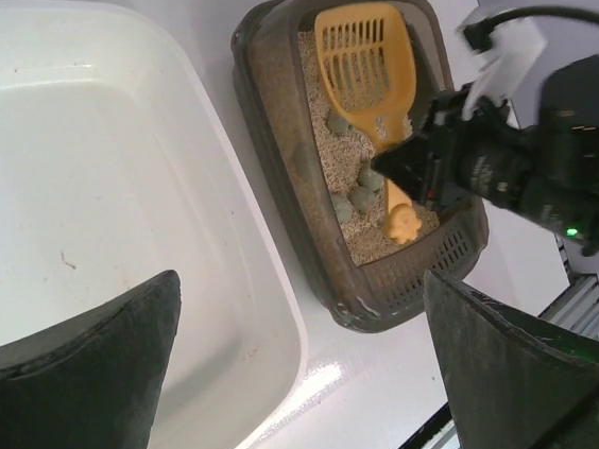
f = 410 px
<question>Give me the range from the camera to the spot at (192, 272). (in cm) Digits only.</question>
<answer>39</answer>
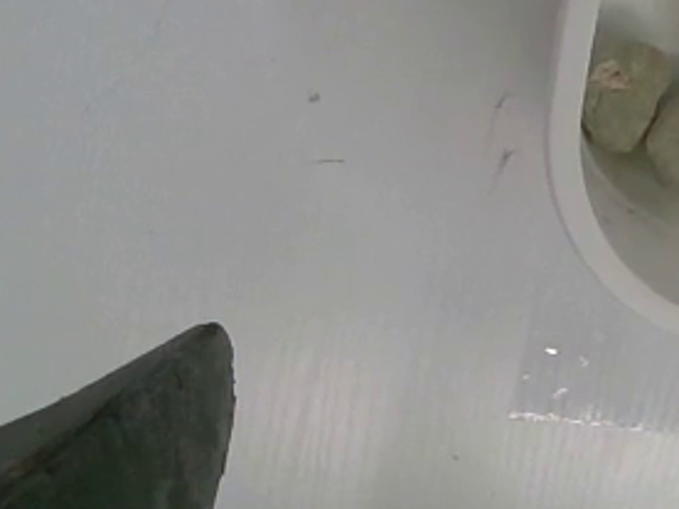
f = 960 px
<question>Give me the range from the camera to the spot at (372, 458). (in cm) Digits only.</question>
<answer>35</answer>
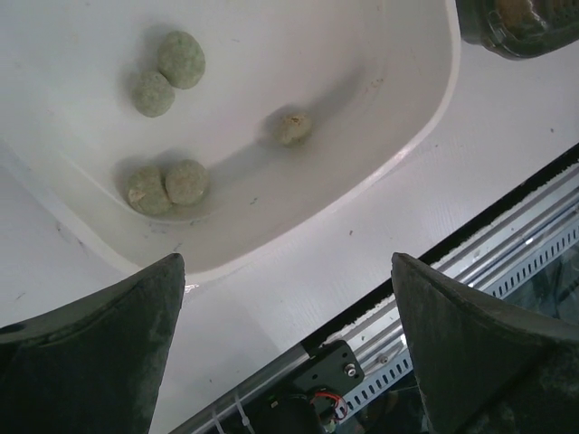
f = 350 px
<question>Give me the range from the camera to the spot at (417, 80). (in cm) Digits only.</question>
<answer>27</answer>
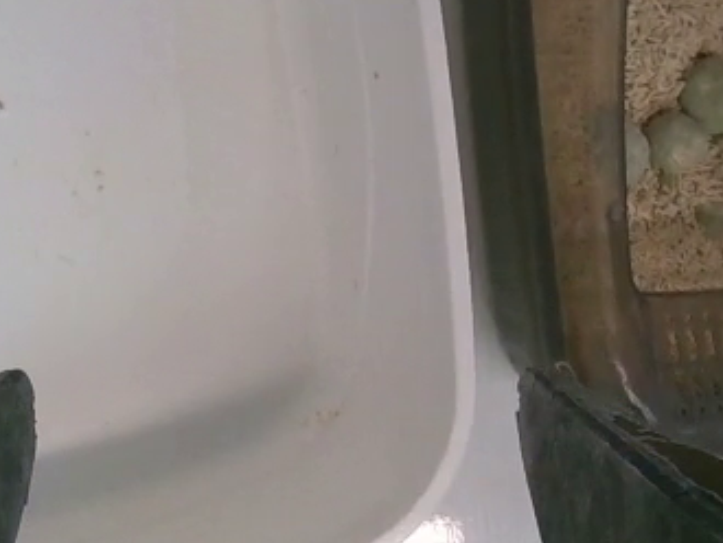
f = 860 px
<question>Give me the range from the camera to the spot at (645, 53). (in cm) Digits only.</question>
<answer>41</answer>
